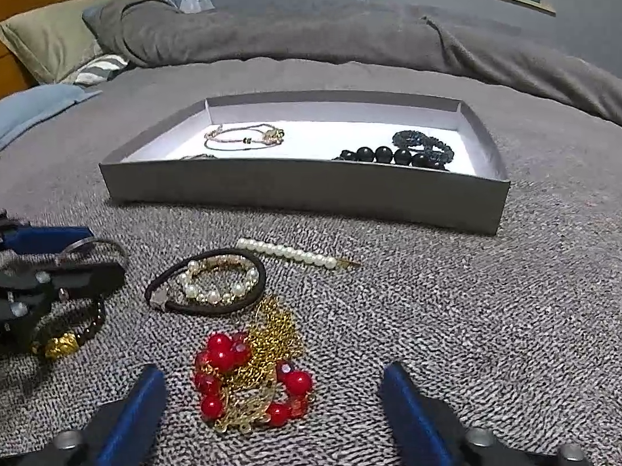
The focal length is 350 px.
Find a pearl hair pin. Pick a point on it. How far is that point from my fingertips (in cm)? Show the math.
Where the fingertips would meet: at (272, 376), depth ≈ 12.9 cm
Pearl hair pin: at (273, 250), depth ≈ 18.3 cm
Forward = object depth - fingertip depth = 18.3 - 12.9 = 5.4 cm
Right of the fingertips ≈ 0.1 cm
Down from the fingertips ≈ -5.2 cm
Distance = √(forward² + right² + down²) = √(5.4² + 0.1² + (-5.2)²) = 7.5 cm
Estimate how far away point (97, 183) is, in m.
0.303
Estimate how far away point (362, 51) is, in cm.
60.9
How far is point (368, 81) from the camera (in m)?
0.499
